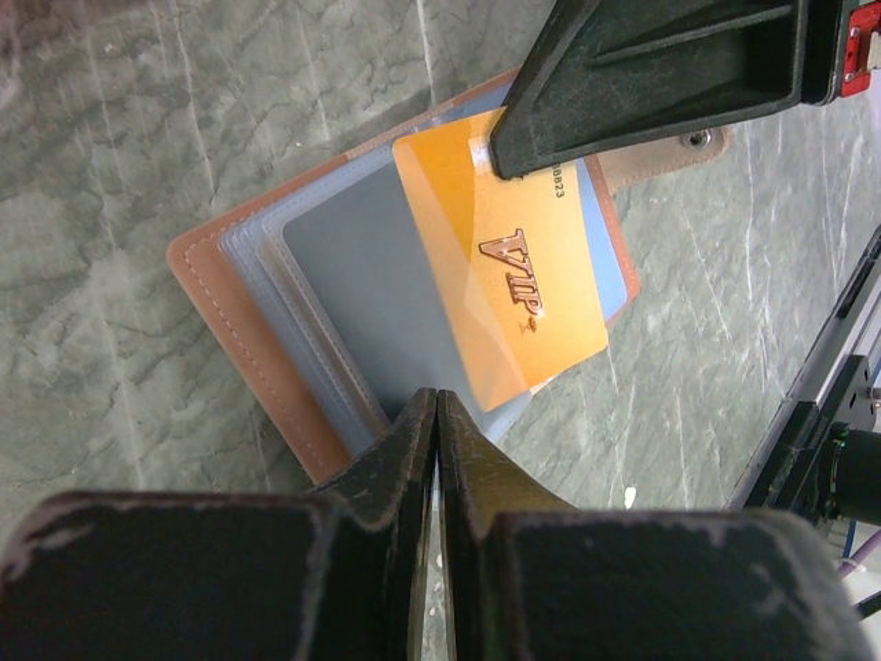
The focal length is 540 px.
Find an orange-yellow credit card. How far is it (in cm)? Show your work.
Position in the image: (505, 241)
Edge pixels: (469, 118), (554, 374)
Apparent span = sqrt((554 - 469)**2 + (374 - 118)**2) = 270 px
Real span ~ 8.3 cm
Distance from the camera = focal length * real span / apparent span = 540 * 8.3 / 270 = 16.6 cm
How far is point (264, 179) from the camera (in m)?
0.14
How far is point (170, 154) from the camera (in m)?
0.13
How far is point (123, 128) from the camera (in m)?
0.12
